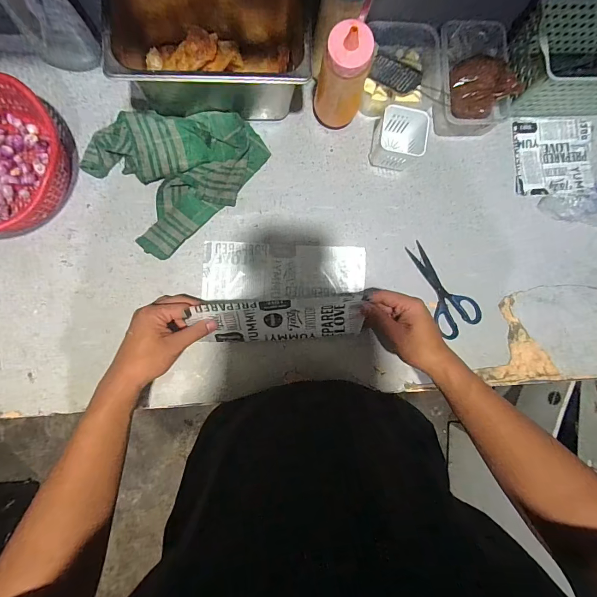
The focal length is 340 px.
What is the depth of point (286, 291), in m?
0.485
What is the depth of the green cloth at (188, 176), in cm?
54.0
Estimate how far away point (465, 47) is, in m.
0.545
